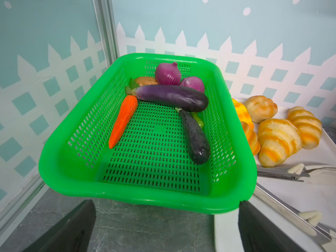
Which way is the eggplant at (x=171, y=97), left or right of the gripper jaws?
Right.
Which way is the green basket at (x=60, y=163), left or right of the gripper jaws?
Left.
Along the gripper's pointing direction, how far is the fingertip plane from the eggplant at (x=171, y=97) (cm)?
27.4 cm.
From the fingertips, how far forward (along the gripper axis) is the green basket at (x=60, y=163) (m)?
0.082 m.
